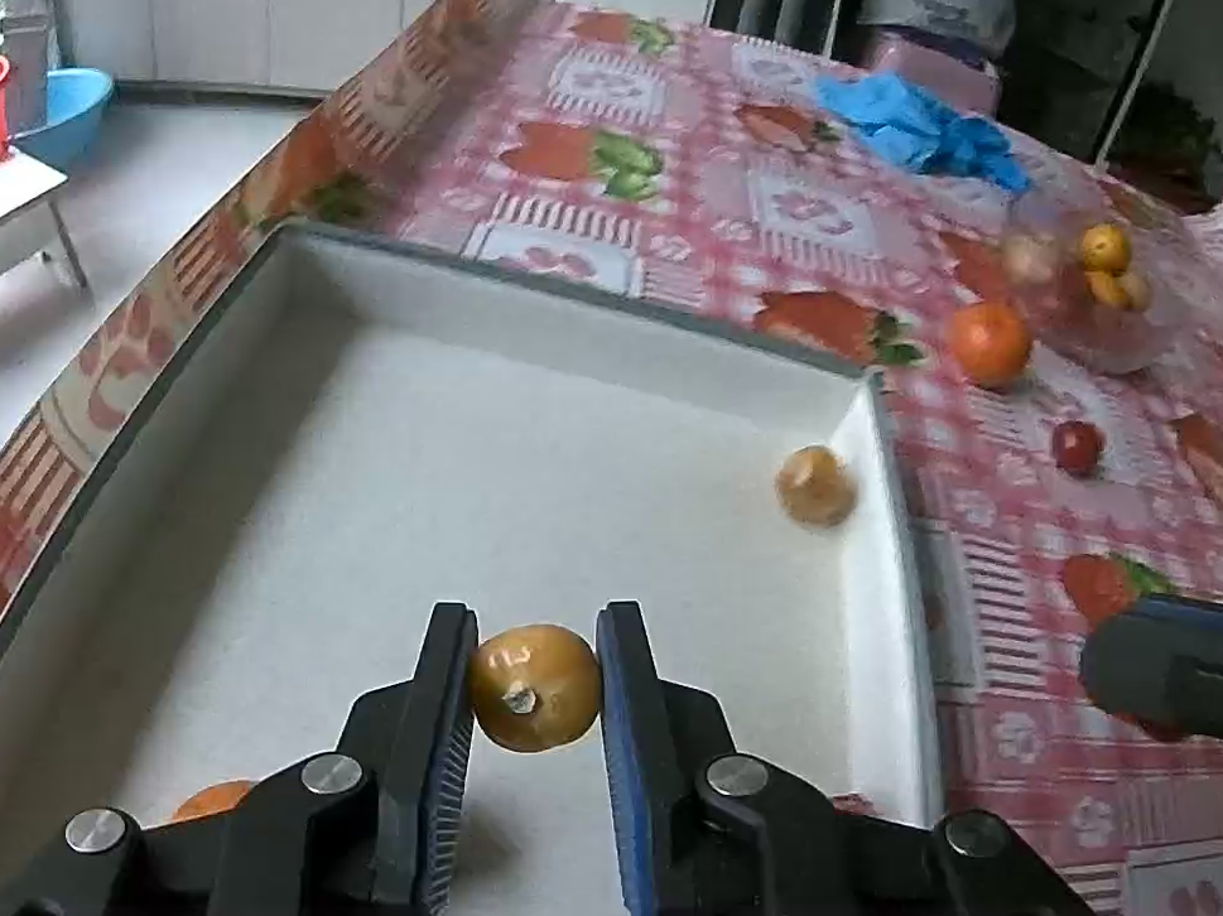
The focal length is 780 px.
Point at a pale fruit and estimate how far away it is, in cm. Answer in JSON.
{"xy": [815, 486], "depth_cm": 23.5}
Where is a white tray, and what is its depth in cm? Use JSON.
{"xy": [405, 271], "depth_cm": 26.0}
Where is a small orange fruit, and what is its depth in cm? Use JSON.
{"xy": [534, 684], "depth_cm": 10.9}
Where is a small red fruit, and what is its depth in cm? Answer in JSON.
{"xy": [1081, 444], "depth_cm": 27.8}
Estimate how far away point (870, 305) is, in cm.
34.9
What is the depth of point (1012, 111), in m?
1.55
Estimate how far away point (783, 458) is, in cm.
26.4
